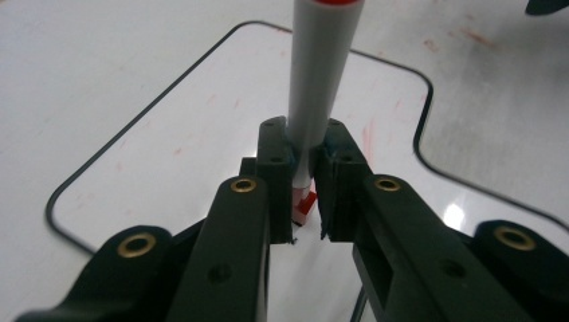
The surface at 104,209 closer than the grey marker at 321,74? no
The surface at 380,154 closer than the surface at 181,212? no
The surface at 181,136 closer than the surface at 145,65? yes
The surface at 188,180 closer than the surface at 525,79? yes
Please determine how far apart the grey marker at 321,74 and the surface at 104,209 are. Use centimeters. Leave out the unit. 13.3
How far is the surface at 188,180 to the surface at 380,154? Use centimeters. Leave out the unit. 10.9
